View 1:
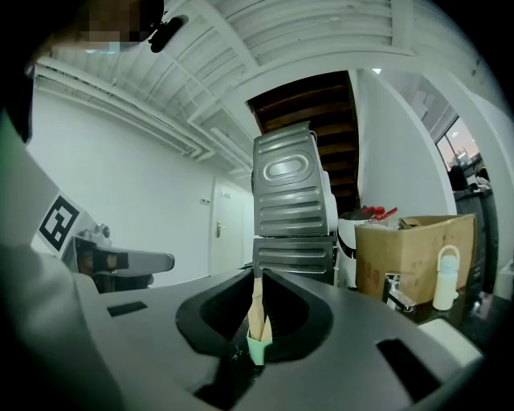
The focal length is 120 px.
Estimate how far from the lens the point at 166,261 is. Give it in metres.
0.14
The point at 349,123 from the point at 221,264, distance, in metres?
3.28
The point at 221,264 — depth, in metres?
2.38
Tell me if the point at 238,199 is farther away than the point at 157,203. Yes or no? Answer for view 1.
yes
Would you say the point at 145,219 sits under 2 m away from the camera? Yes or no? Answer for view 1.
yes
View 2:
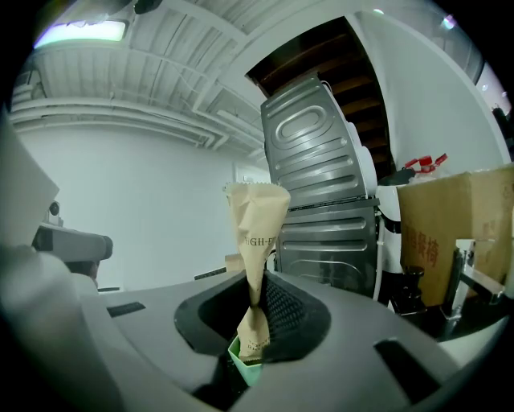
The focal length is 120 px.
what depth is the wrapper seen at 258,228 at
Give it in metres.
0.08
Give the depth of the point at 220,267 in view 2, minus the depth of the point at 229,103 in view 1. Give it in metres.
0.82
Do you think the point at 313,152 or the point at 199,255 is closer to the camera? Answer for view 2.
point at 313,152
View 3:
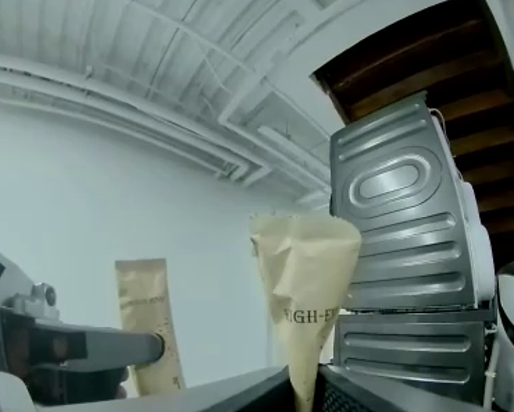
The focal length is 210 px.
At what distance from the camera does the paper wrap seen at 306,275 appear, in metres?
0.08
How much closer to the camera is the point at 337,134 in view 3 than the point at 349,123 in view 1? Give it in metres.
0.21
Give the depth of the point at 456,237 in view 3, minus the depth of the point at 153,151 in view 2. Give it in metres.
-0.91
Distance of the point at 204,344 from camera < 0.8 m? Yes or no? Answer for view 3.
no
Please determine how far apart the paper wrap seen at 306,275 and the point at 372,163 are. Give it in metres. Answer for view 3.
0.82
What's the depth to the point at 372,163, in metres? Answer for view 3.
0.75
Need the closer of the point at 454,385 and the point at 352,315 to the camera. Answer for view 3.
point at 454,385
